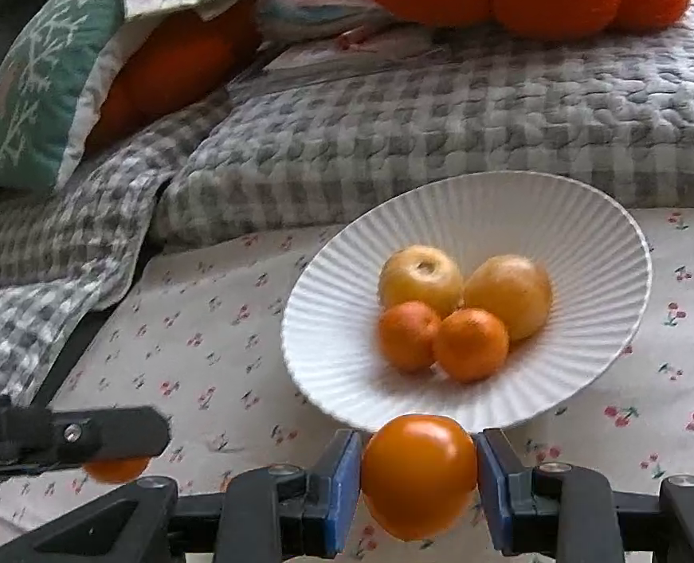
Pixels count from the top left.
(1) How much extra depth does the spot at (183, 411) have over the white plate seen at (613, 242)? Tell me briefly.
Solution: Something like 8.0 cm.
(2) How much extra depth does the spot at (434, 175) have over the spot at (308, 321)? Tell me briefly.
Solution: Something like 8.2 cm.
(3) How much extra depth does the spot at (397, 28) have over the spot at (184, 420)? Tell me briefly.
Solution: Something like 23.0 cm.
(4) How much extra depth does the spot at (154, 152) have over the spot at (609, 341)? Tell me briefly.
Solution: Something like 34.6 cm.
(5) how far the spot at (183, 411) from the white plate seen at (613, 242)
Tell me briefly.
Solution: It comes to 30.0 cm.
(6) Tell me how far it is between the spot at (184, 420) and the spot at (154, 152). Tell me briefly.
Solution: Looks like 33.5 cm.
